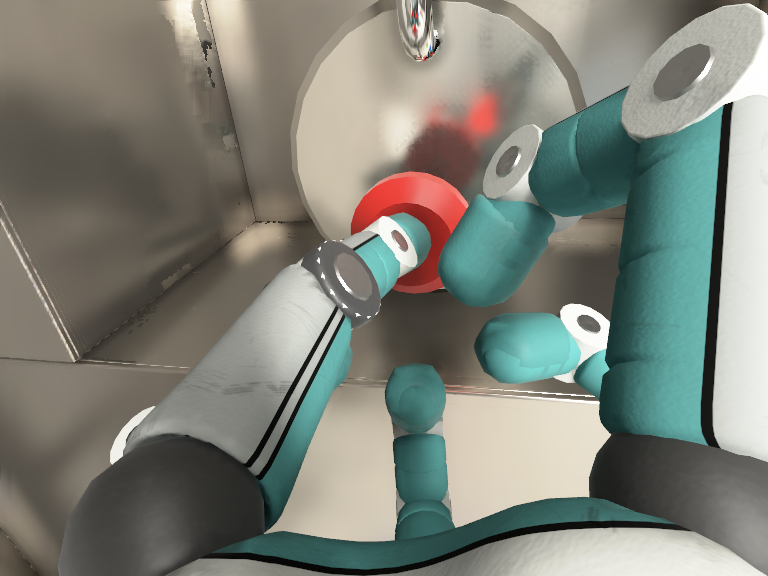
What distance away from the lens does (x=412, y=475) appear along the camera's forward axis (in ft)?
0.47

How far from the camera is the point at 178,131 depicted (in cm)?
34.5

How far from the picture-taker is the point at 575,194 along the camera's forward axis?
7.4 centimetres

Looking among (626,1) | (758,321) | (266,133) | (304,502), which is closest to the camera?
(758,321)

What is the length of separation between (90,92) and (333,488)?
28.3cm

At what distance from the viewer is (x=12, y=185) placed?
224 millimetres

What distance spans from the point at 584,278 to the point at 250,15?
1.124 ft

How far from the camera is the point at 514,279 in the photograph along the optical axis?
9.0 centimetres

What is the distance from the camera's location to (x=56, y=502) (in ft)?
1.14

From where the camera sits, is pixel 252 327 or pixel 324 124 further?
pixel 324 124

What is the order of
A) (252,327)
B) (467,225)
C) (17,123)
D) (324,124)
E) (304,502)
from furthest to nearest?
(304,502) → (17,123) → (324,124) → (467,225) → (252,327)

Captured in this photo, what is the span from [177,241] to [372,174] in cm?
20.9

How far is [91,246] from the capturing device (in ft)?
0.89

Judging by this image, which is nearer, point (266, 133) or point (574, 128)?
point (574, 128)

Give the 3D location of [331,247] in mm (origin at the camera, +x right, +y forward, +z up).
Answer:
(-10, 85, 8)

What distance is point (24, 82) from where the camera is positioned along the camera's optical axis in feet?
0.75

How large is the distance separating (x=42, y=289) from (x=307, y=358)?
0.824ft

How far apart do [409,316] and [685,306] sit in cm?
23.5

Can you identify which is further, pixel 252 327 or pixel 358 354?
pixel 358 354

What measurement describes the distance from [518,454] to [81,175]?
29.5 centimetres

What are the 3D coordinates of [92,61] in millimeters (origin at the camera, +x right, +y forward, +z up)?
(-178, 268, 138)

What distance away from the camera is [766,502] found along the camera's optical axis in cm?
3.6

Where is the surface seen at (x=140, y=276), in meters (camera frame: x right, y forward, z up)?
(-0.172, 0.310, 0.008)
